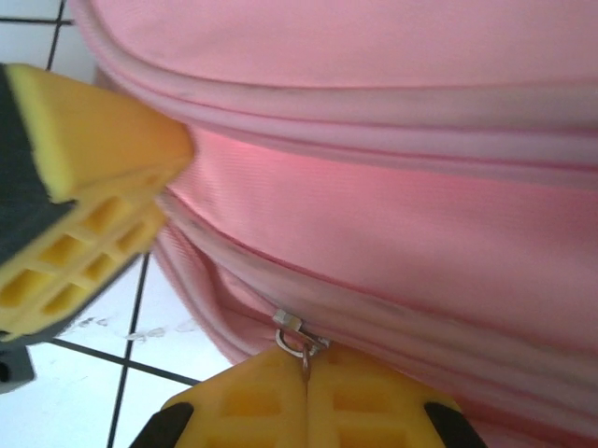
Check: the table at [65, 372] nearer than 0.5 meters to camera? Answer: Yes
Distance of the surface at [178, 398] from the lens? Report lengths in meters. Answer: Depth: 0.066 meters.
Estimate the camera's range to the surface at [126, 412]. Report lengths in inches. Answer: It's 8.1 inches away.
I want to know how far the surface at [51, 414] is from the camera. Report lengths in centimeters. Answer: Somewhere near 21.8 centimeters.
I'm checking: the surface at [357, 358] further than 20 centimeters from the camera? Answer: No
